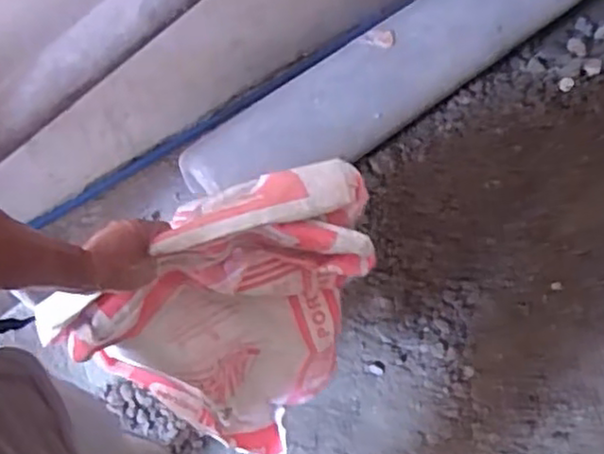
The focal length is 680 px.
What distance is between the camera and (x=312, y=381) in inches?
41.71

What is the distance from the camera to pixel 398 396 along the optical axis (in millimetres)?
1370

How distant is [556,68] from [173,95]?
963mm

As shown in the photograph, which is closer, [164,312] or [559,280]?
[164,312]

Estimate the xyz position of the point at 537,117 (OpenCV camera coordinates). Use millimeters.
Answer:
(552, -256, 1586)

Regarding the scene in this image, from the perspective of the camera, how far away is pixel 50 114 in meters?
1.040

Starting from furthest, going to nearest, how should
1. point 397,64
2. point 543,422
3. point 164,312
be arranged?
point 397,64
point 543,422
point 164,312

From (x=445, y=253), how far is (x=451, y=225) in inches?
2.53

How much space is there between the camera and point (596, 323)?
141.9 cm

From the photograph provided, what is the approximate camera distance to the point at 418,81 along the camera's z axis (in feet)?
4.709

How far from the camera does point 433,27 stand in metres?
1.487

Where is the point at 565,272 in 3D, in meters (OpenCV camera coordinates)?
(0.569, 0.099, 1.453)

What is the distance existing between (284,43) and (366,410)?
834mm

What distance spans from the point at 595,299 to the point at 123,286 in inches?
43.64

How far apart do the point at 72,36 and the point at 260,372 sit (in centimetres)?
57.9

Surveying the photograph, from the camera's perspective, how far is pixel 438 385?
137.2 cm

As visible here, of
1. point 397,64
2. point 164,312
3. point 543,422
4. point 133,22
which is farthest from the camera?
point 397,64

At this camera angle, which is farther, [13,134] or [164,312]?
[13,134]

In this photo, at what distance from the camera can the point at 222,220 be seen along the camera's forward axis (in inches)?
29.69

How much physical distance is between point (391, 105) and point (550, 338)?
58.9 cm

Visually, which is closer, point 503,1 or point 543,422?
point 543,422

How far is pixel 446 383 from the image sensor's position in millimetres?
1371

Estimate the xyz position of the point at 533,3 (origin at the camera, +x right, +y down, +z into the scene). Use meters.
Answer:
(0.548, -0.529, 1.605)
